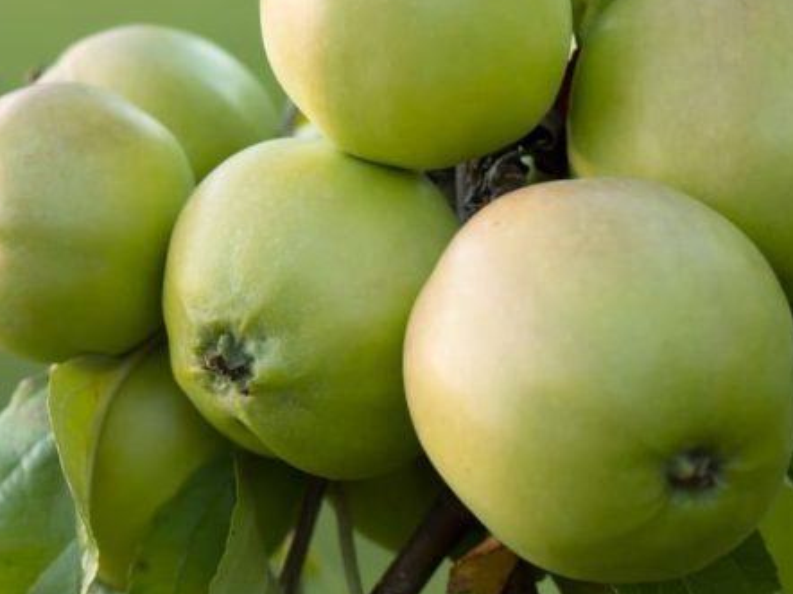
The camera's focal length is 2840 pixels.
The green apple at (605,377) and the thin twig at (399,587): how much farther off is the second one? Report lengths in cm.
roughly 6.9cm
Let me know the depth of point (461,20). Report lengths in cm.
roughly 45.7cm
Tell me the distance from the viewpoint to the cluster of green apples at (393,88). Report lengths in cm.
roughly 46.2cm
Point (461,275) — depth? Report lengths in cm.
roughly 44.9cm
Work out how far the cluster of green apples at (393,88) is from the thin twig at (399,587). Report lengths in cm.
roughly 9.6cm
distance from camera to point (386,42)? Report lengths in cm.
roughly 45.9cm
